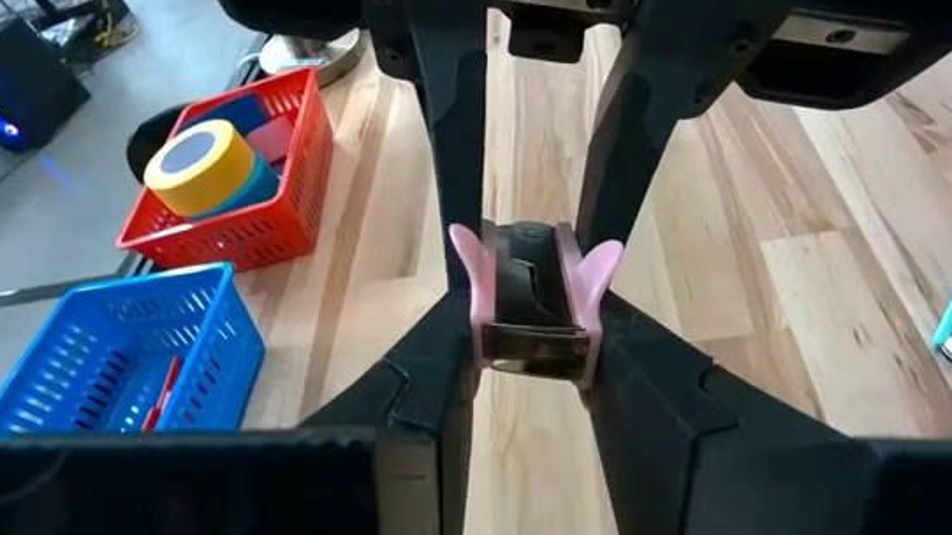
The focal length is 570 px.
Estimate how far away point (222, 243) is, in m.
0.34
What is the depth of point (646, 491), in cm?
7.4
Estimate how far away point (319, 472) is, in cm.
3.5
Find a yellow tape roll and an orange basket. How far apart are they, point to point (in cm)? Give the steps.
Yellow tape roll: at (201, 168), depth ≈ 33.0 cm
Orange basket: at (264, 233), depth ≈ 34.3 cm
Difference in the image plane ≈ 5.0 cm
Depth difference = 34.3 − 33.0 = 1.3 cm
Total distance = √(difference in the image plane² + depth difference²) = √(5.0² + 1.3²) = 5.2 cm
